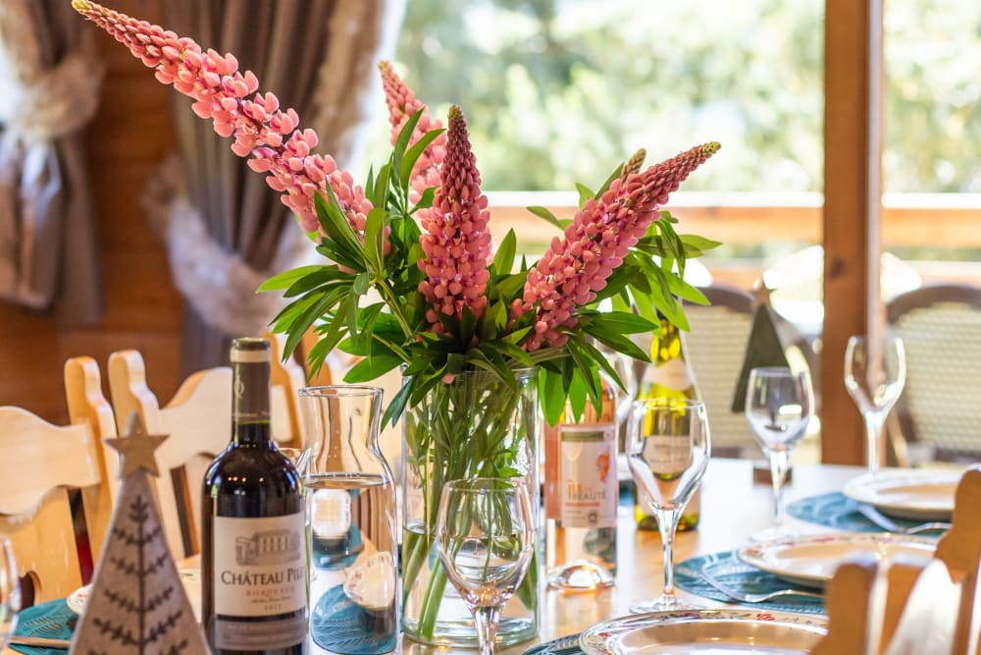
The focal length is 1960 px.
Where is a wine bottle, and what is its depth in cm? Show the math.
Position in the image: (582, 495)
Edge pixels: (576, 589), (601, 373)
Span in the image = √((601 - 576)² + (589 - 373)²) = 217 px
Real span ≈ 22.8 cm
Depth = focal length · real span / span in the image = 1960 · 22.8 / 217 = 205.9 cm
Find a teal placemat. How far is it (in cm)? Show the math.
Position in the image: (740, 581)
Edge pixels: (675, 566), (822, 605)
Span in the image = √((822 - 675)² + (605 - 566)²) = 152 px
Real span ≈ 16.1 cm
Depth = focal length · real span / span in the image = 1960 · 16.1 / 152 = 207.6 cm
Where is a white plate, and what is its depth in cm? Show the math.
Position in the image: (828, 553)
Edge pixels: (740, 559), (936, 543)
Span in the image = √((936 - 740)² + (559 - 543)²) = 197 px
Real span ≈ 21.4 cm
Depth = focal length · real span / span in the image = 1960 · 21.4 / 197 = 212.9 cm
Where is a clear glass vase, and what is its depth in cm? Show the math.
Position in the image: (465, 452)
Edge pixels: (447, 644), (479, 371)
Span in the image = √((479 - 447)² + (644 - 371)²) = 275 px
Real span ≈ 25.4 cm
Depth = focal length · real span / span in the image = 1960 · 25.4 / 275 = 181.0 cm
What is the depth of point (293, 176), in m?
1.759
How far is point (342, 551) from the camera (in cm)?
174.4
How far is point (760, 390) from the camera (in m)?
2.263
